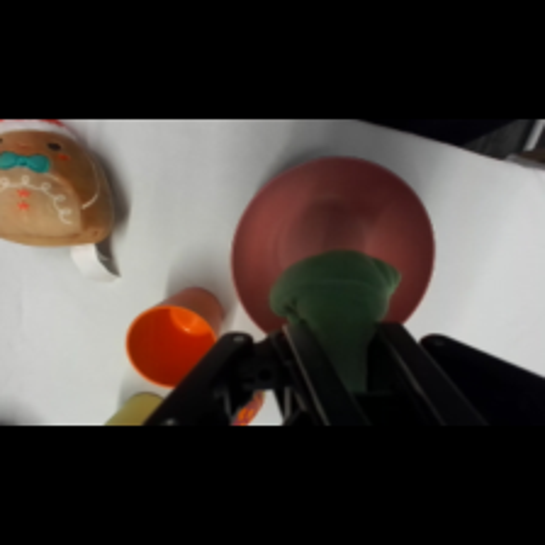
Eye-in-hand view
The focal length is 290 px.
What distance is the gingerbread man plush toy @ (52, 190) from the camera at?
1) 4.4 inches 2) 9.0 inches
2

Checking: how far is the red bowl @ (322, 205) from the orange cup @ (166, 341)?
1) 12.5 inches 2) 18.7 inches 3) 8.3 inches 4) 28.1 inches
3

